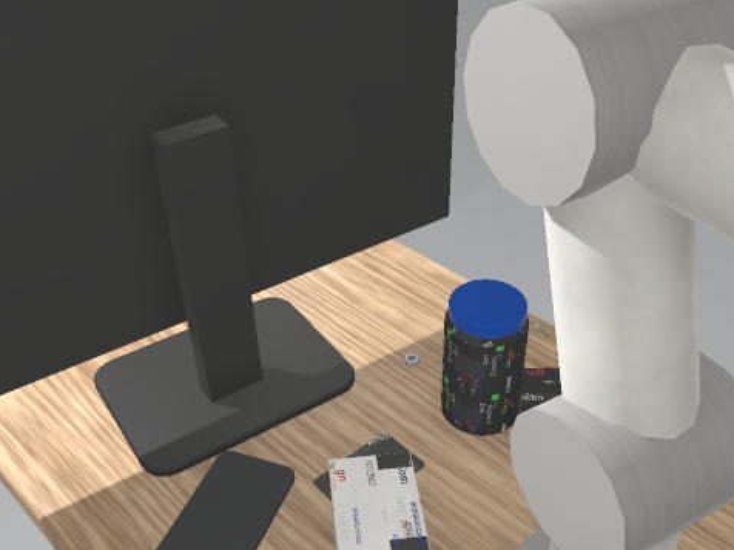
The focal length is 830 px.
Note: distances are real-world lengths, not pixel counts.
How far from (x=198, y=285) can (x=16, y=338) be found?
14.9 cm

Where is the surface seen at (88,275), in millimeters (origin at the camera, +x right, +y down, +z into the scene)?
(-225, 0, 671)

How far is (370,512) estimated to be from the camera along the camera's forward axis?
59.2 centimetres

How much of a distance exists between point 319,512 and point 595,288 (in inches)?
14.19

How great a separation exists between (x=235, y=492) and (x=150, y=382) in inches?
6.52

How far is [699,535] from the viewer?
2.187ft

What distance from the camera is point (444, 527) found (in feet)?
2.221

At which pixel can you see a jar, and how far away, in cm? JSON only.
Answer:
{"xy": [483, 356], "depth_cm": 69.2}

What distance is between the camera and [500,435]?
756mm

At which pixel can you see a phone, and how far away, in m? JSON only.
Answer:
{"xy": [215, 536], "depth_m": 0.664}

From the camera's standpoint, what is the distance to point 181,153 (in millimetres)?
634

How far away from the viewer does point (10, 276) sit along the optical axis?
63.3 centimetres

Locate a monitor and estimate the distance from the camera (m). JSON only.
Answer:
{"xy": [96, 154], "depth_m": 0.625}

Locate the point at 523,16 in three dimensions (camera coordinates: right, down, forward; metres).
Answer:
(0.071, -0.117, 0.381)

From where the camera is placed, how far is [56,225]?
634 mm

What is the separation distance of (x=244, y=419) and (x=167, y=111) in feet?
0.952

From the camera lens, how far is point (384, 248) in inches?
39.32
